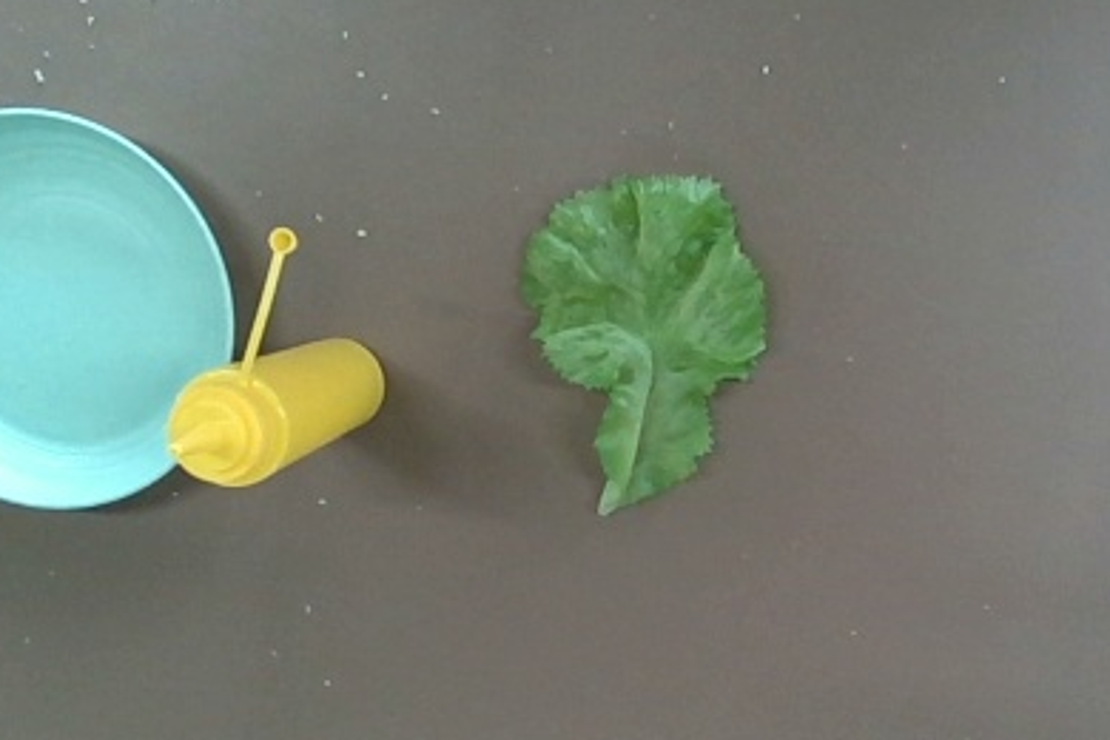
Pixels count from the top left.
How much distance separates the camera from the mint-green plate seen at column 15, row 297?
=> Roughly 56.3 centimetres
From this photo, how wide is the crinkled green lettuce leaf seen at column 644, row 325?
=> Roughly 11.0 centimetres
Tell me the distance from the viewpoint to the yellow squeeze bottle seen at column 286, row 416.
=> Roughly 43.4 centimetres
